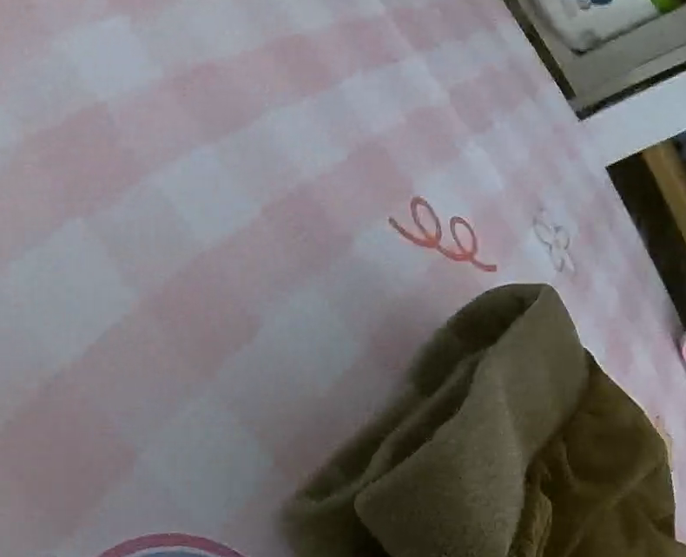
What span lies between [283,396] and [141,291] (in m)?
0.046

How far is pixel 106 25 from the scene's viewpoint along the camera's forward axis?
173mm

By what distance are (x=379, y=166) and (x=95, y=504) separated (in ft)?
0.523

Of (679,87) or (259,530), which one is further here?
(679,87)

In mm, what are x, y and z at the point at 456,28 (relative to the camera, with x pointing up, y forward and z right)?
(145, 347, 57)

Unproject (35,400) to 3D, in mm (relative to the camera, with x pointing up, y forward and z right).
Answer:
(-21, 122, -64)

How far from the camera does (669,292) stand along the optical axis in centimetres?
48.3

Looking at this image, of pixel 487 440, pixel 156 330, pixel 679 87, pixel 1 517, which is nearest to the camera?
pixel 1 517

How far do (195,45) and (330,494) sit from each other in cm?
14.3

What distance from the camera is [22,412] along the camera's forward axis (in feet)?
0.389

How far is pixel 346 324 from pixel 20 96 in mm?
115

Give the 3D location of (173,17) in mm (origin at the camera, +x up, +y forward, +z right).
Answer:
(85, 193, -57)

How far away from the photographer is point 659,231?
0.485m

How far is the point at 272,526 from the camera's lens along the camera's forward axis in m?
0.147

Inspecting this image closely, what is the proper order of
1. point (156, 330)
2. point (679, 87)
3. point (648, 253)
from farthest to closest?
point (648, 253), point (679, 87), point (156, 330)

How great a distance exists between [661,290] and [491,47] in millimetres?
218

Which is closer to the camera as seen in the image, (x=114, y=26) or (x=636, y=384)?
(x=114, y=26)

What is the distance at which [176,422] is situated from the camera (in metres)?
0.142

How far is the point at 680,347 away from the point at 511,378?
1.138 ft

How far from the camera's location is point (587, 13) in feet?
1.504

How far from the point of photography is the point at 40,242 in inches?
5.37

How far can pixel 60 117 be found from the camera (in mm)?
152

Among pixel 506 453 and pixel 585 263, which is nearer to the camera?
pixel 506 453
